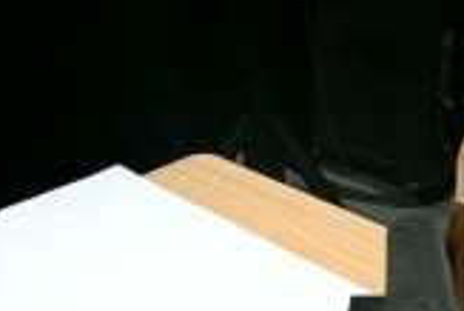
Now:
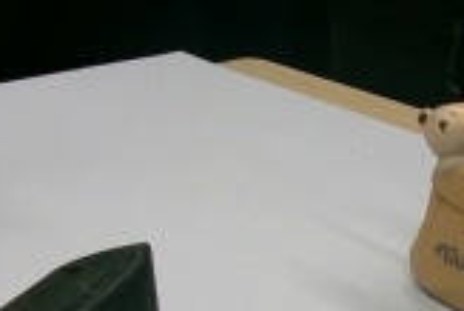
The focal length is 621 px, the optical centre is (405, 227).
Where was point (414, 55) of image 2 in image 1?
[403, 73]
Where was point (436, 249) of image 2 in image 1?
out of view
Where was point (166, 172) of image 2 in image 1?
out of view
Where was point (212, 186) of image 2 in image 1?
out of view
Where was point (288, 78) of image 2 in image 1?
[239, 186]
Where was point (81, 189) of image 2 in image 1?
out of view
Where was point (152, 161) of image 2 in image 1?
out of view
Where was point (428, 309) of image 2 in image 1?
out of view
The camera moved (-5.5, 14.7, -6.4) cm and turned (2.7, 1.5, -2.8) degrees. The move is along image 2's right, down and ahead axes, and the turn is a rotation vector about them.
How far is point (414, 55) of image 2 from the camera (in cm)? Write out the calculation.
Match in image 1: (403, 73)
Lens distortion: small
With the camera's turn undone = (403, 73) rotated by (-2.7, -1.5, 2.8) degrees = (394, 103)
Disparity in y = 103 - 55 = 48 px
Pixels from centre = 103 - 227 = -124 px
Depth = (focal length * move down - pixels from centre * move ahead) / disparity = (621 * 14.7 - (-124) * (-6.4)) / 48 = (9128.7 - 793.6) / 48 = 8335.1 / 48 = 173.6 cm
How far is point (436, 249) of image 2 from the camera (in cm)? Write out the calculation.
Match in image 1: out of view, so can't triangulate
Estimated depth: about 30.8 cm
